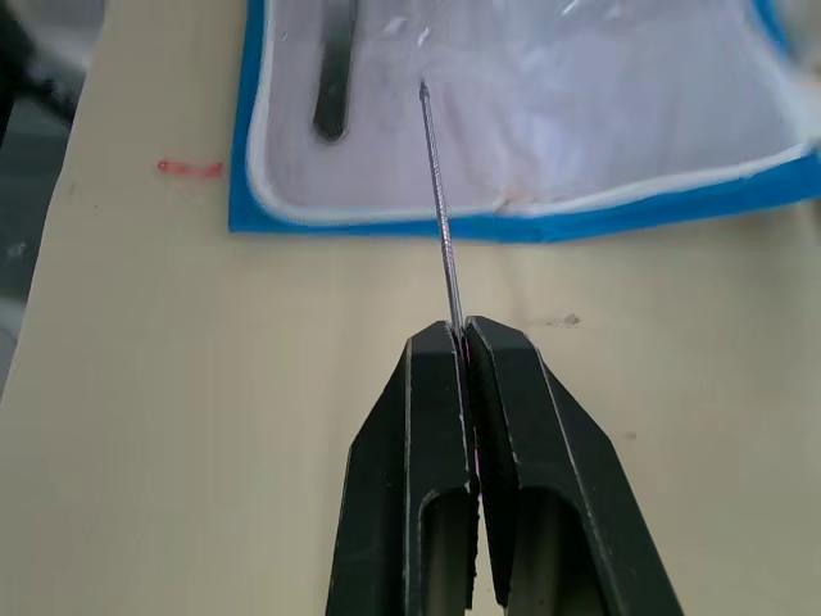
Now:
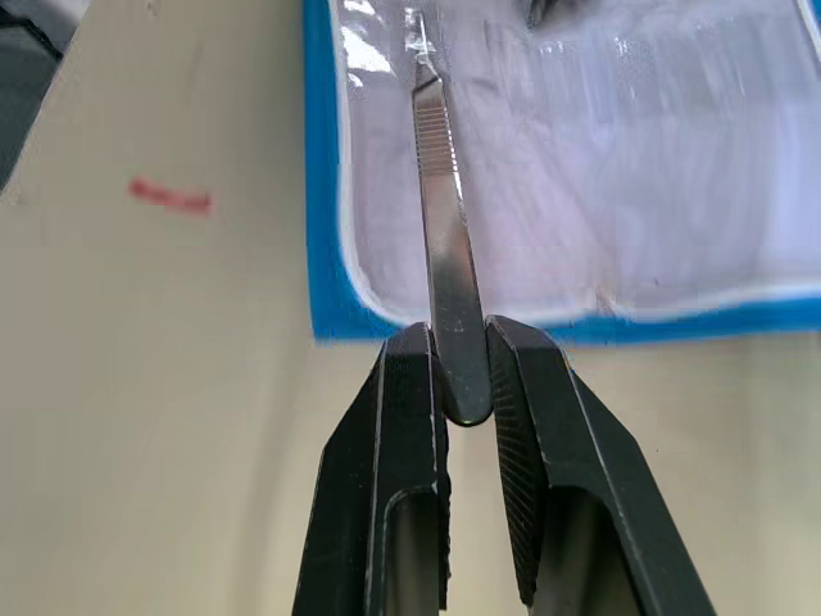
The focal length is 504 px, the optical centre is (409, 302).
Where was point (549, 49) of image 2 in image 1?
out of view
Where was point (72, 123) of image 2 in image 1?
[115, 113]
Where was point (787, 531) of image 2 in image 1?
[798, 351]
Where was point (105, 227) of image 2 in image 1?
[154, 187]
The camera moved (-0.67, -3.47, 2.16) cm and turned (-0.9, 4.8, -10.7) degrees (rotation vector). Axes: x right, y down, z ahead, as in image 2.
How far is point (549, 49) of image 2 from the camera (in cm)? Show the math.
Match in image 1: out of view, so can't triangulate
Depth ≈ 16.1 cm
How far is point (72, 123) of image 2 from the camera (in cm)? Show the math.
Match in image 1: (115, 113)
Lens distortion: small
With the camera's turn undone = (115, 113) rotated by (0.9, -4.8, 10.7) degrees = (98, 35)
Shift in y = 35 − 123 = -88 px
Pixels from centre = 35 − 302 = -267 px
Depth = (focal length × move down − pixels from centre × move ahead) ÷ shift = (504 × (-3.47) − (-267) × 2.16) ÷ (-88) = (-1748.88 − (-576.72)) ÷ (-88) = -1172.16 ÷ (-88) = 13.3 cm
